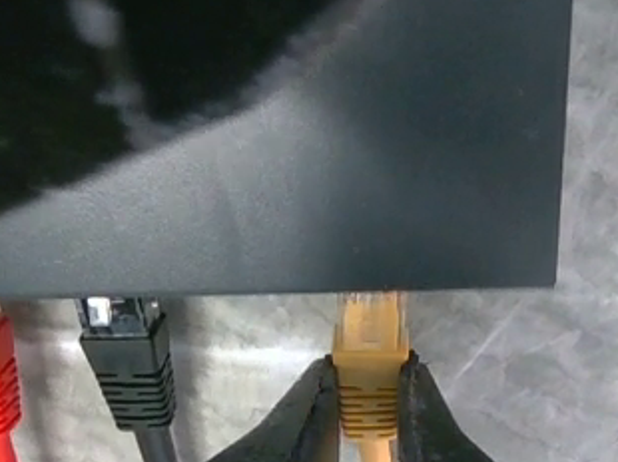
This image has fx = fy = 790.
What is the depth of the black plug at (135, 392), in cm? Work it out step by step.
Real size ~ 1.2 cm
Edge pixels: (104, 396), (173, 388)
Size in the image = sqrt((173 - 104)**2 + (396 - 388)**2) = 69 px
Depth = focal length * real size / size in the image = 790 * 1.2 / 69 = 13.7 cm
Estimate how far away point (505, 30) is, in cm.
10.9
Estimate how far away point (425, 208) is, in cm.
11.9
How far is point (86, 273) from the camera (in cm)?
12.0
